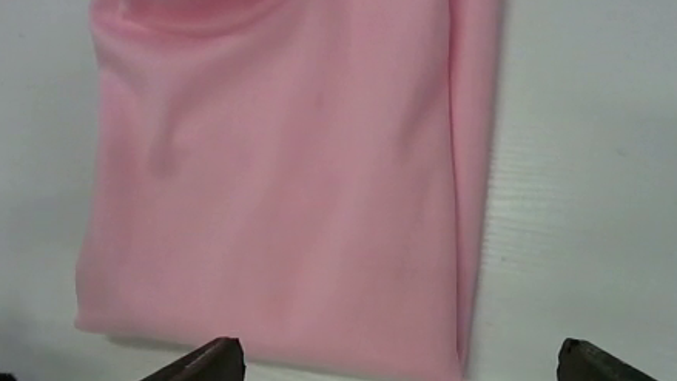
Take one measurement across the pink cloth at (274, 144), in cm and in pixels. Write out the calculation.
Real span ≈ 16.8 cm
Opposite edges: (99, 144), (488, 144)
Span in the image = 488 - 99 = 389 px
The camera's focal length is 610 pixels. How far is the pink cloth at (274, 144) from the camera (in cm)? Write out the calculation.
Depth = focal length × real span / span in the image = 610 × 16.8 / 389 = 26.3 cm
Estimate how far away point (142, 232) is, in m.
0.255
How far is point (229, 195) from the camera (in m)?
0.246
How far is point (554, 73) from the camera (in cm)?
24.0
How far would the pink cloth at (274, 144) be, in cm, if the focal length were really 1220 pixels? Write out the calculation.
Depth = focal length × real span / span in the image = 1220 × 16.8 / 389 = 52.7 cm
